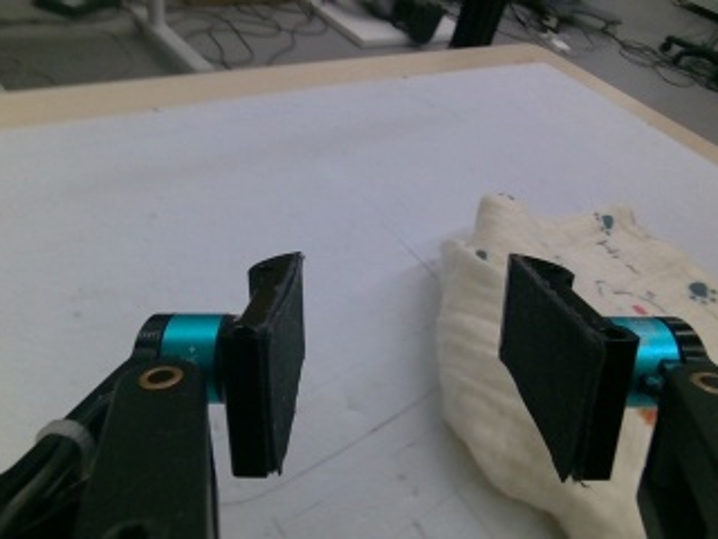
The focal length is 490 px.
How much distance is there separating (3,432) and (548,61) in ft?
1.947

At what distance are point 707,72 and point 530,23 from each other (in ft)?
3.557

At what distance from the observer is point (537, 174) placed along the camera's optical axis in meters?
0.337

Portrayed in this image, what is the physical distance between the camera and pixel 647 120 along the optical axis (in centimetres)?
49.1

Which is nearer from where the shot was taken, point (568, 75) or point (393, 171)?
point (393, 171)

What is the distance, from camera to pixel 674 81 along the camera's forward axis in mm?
2650

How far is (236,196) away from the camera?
0.828 ft

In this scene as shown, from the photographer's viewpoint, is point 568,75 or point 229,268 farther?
point 568,75

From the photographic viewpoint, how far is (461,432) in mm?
176

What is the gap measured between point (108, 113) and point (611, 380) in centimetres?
29.8

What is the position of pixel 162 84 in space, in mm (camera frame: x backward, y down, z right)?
(-327, -125, -133)

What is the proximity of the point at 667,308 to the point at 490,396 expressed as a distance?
5.97 inches

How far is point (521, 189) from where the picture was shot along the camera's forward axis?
0.317 metres

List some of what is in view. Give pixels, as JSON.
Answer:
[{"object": "cloth", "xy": [479, 346]}]

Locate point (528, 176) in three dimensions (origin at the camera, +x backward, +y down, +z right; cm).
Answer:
(-33.1, -6.3, 11.5)

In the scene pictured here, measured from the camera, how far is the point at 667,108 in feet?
7.673

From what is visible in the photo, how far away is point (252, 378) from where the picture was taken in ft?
0.238
